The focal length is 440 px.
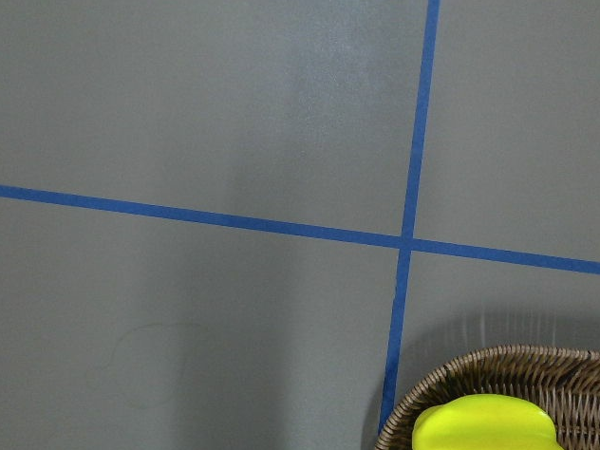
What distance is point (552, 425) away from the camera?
30.8cm

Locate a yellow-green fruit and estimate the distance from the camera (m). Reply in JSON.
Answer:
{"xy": [481, 428], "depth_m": 0.296}

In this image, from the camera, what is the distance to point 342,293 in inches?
14.43

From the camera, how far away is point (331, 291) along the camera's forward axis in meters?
0.37

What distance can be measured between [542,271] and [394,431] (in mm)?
180

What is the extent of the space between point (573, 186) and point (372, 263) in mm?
183

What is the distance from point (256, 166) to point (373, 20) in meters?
0.17

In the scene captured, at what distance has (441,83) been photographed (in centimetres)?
38.0

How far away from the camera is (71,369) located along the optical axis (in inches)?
14.37

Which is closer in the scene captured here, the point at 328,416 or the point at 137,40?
the point at 328,416

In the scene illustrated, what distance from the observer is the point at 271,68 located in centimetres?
38.4

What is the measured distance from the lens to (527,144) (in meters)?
0.37

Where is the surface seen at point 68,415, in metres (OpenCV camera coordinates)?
(-0.192, 0.158, 0.362)

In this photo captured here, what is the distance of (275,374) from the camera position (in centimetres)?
36.2

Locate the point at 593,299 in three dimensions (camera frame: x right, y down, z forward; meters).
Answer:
(0.243, 0.062, 0.362)

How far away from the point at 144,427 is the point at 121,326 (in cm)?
8.5

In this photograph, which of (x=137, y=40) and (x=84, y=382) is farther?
(x=137, y=40)
